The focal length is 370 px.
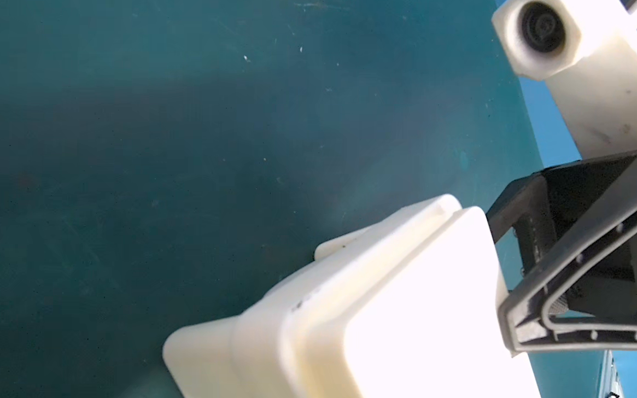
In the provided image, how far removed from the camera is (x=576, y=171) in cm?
14.4

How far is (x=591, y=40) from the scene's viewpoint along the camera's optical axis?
0.12 meters

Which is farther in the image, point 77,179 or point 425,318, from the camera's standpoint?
point 77,179

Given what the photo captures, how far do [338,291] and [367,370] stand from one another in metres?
0.02

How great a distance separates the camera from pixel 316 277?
9.2 centimetres

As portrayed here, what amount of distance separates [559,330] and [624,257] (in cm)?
4.4

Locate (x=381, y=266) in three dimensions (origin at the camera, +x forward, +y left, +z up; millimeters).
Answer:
(92, -17, -17)

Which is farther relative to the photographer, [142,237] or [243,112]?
[243,112]

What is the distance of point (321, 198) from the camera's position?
17.7 cm

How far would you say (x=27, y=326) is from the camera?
4.19 inches

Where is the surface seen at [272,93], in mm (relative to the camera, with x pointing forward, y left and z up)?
(173, 18, 41)

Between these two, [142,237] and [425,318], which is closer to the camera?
[425,318]

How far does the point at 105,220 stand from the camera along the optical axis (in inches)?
4.85

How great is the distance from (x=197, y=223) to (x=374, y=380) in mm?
89

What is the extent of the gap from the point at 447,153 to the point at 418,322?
19.9 cm

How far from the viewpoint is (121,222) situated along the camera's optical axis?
0.12m

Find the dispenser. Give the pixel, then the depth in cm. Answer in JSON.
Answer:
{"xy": [408, 349], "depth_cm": 8.0}

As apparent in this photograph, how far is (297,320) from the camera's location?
0.08 m
